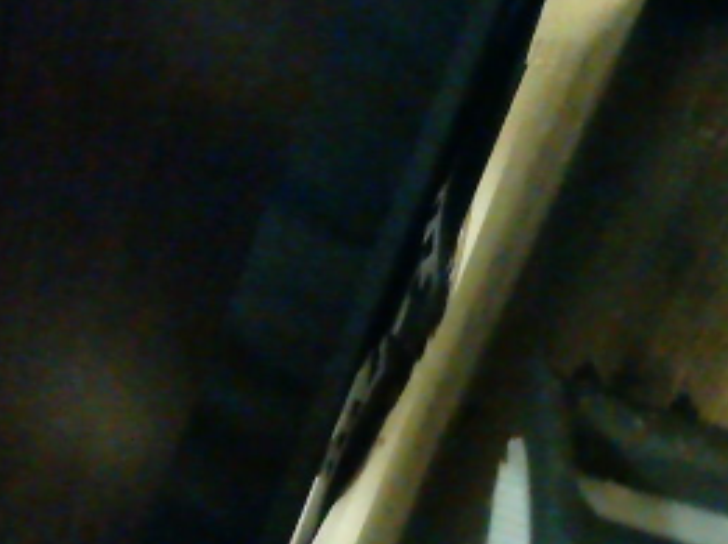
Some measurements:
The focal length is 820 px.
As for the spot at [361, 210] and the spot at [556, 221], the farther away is the spot at [361, 210].
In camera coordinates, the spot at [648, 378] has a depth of 16 centimetres.
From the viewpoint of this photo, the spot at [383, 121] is 48 centimetres away.
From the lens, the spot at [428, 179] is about 47 centimetres away.
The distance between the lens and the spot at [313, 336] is 52 centimetres.
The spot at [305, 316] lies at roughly 52 centimetres from the camera.
